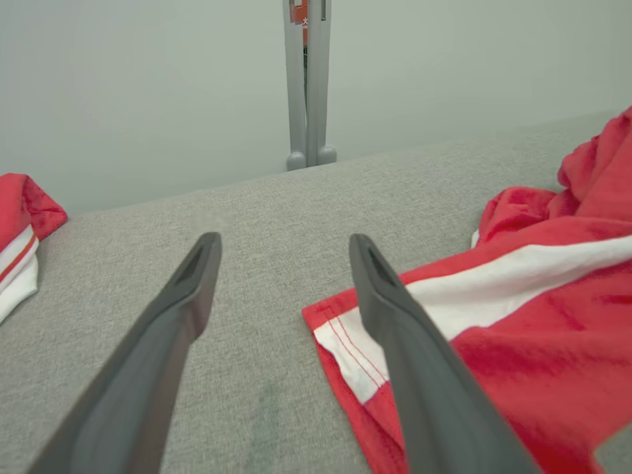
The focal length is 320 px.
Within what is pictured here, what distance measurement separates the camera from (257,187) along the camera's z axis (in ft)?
1.064

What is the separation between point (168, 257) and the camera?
234mm

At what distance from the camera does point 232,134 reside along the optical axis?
57.1 centimetres

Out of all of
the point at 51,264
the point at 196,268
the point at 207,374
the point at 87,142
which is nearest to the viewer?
the point at 196,268

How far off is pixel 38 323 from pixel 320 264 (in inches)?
7.55

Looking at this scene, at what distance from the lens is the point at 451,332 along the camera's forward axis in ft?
0.510

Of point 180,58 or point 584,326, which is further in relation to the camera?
point 180,58

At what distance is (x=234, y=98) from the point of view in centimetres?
53.3

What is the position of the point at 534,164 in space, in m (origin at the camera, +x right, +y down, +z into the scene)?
(0.221, -0.075, 0.350)

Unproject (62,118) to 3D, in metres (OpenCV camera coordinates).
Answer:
(-0.401, -0.188, 0.451)

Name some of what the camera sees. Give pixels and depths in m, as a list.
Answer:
- grey post (314, 85): 0.574 m
- garment (545, 309): 0.157 m

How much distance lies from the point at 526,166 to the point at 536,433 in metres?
0.293

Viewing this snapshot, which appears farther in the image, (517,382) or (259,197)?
(259,197)

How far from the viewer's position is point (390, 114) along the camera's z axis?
665mm

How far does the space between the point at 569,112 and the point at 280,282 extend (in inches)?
37.70

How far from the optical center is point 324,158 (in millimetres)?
669

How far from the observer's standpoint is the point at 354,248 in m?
0.102

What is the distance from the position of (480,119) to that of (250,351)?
30.52 inches
